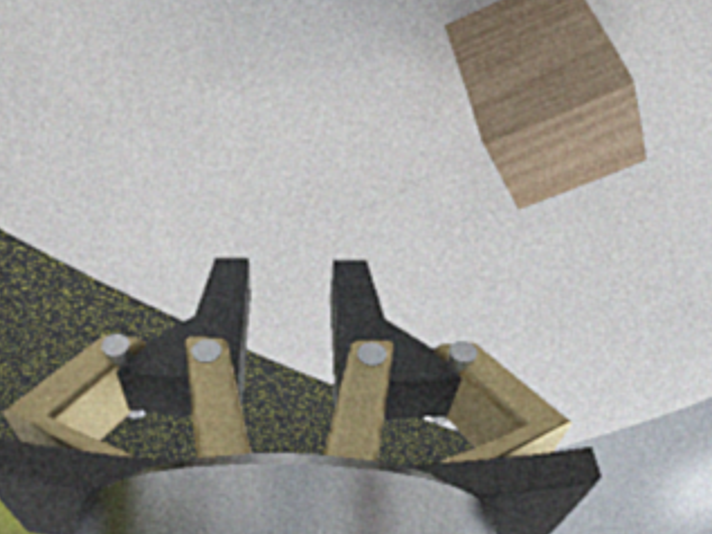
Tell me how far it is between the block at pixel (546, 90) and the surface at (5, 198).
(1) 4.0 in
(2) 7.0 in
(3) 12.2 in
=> 2
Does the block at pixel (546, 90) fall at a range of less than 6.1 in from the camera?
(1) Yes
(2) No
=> 1
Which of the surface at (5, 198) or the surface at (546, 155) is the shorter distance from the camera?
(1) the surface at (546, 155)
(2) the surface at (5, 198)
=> 1
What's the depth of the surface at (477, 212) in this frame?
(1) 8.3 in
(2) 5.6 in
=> 1
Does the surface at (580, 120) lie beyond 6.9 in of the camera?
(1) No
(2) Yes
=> 1
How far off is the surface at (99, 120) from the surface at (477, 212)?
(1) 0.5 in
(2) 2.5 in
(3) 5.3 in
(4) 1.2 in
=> 3
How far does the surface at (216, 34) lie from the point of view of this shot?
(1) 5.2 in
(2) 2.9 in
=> 1
